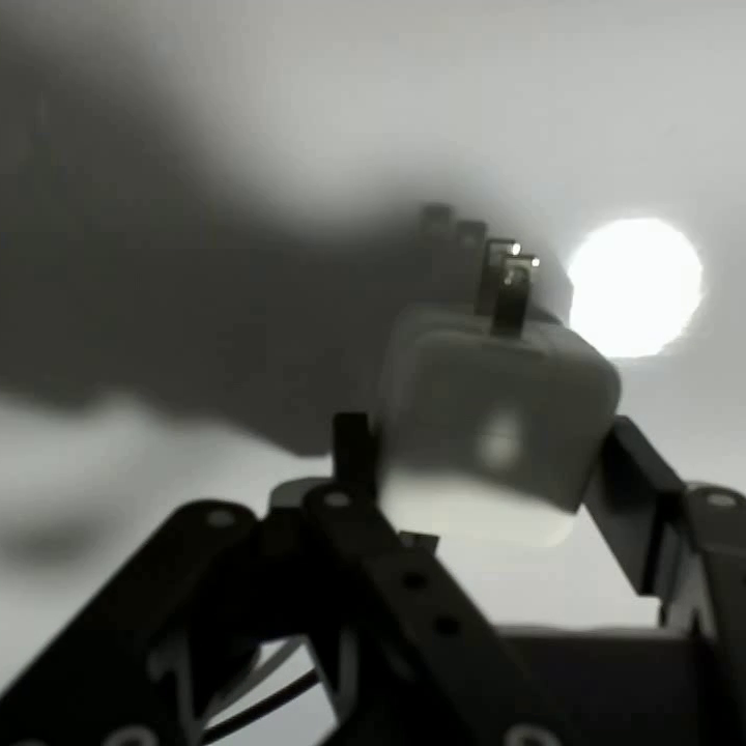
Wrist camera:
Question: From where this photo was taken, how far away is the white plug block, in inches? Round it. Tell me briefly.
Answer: I'd say 6 inches.

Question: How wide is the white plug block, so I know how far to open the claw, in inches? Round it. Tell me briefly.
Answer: roughly 2 inches

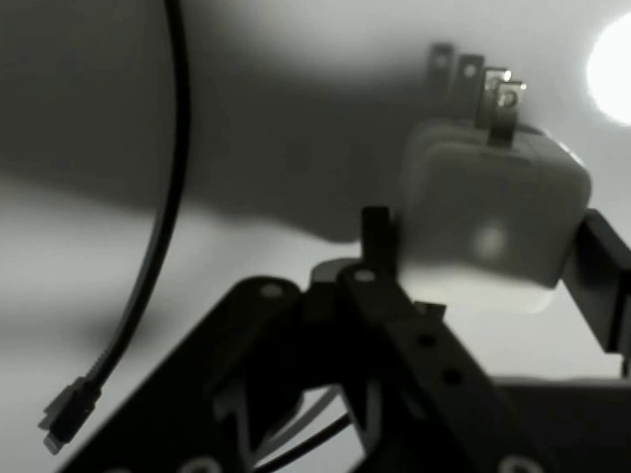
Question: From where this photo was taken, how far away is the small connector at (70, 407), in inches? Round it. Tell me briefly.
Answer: I'd say 8 inches.

